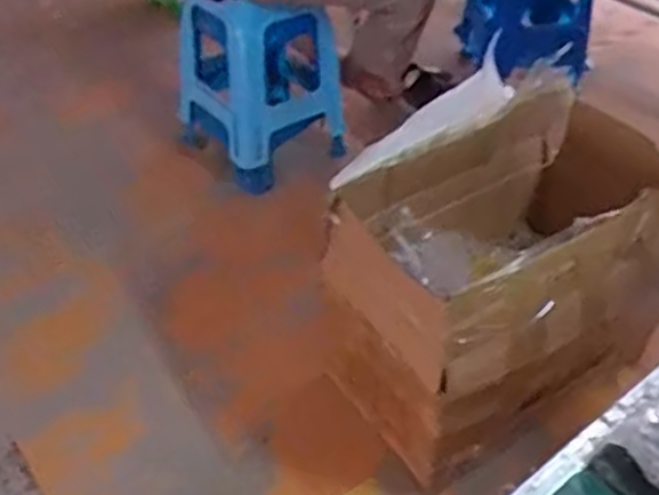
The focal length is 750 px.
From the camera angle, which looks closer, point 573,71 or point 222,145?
point 222,145

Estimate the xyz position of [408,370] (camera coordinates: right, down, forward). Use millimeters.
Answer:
(151, 237, 1427)

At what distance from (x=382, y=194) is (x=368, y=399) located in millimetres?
427

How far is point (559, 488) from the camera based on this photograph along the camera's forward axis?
1.926 feet

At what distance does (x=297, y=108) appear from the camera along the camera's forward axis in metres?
2.18

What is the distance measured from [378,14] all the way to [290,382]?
3.492ft

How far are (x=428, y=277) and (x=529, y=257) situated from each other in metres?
0.31

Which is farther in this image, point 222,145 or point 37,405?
point 222,145

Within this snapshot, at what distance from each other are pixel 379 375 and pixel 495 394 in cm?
29.8

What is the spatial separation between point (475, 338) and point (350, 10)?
118.6 centimetres

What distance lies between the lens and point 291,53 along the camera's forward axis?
208.9 cm

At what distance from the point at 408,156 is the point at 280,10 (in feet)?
2.33

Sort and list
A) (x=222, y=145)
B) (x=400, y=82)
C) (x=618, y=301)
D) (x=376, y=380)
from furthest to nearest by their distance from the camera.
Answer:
1. (x=400, y=82)
2. (x=222, y=145)
3. (x=376, y=380)
4. (x=618, y=301)

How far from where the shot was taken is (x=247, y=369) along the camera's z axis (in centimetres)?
170.0

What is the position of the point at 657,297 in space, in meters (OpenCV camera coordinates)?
(0.632, 0.097, 1.422)

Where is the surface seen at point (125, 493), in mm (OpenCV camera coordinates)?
(-402, 484, 1480)

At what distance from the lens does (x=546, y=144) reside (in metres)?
1.68

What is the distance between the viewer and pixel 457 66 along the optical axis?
275.0 cm

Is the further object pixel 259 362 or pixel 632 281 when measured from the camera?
pixel 259 362

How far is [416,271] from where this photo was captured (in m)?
1.49

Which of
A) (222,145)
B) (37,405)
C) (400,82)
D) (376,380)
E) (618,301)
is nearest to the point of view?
(618,301)

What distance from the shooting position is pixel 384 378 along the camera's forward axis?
4.888 ft

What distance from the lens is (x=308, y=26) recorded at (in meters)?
2.01
